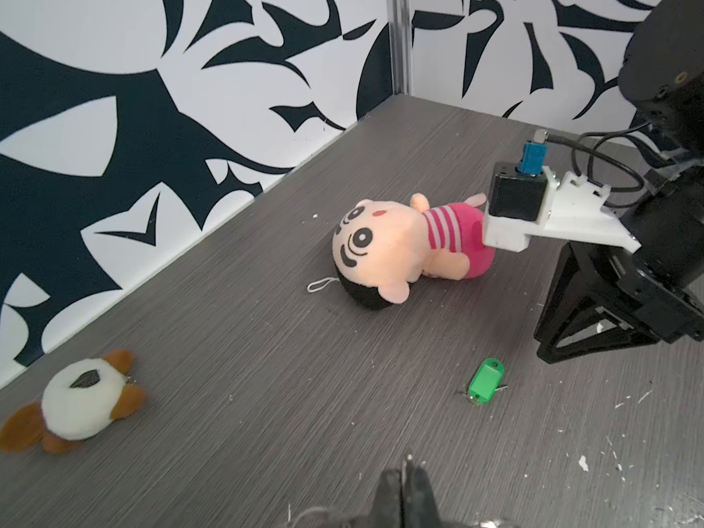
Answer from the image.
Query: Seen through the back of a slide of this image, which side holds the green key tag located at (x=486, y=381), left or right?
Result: left
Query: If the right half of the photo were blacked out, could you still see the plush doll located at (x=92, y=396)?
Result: yes
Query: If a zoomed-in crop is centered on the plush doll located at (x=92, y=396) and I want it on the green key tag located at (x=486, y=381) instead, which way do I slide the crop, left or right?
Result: right
